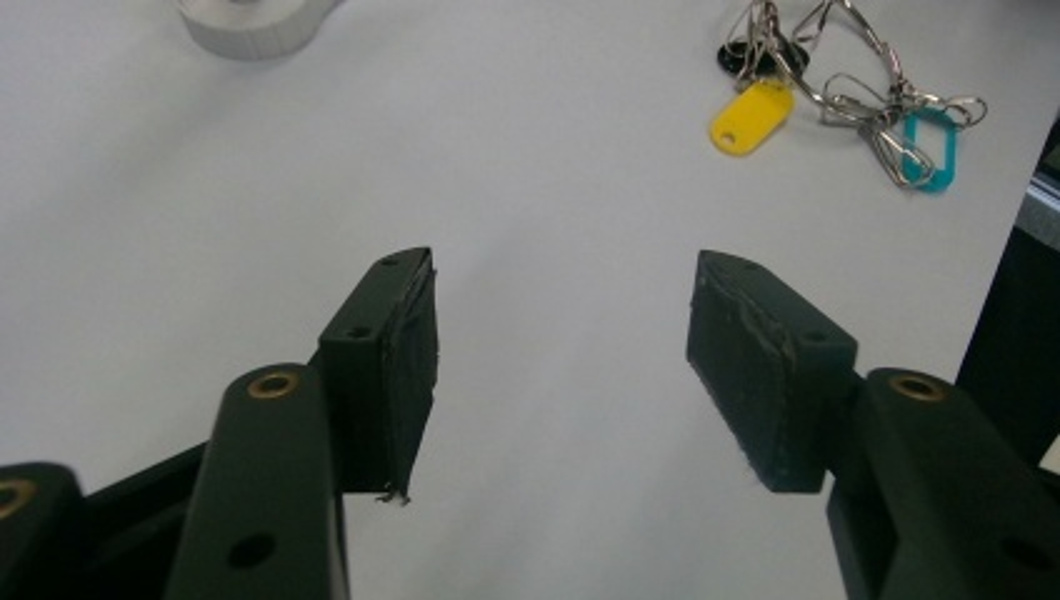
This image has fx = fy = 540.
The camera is 19 cm above the table.
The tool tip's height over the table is 9 cm.
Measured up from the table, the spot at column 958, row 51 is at 0 cm.
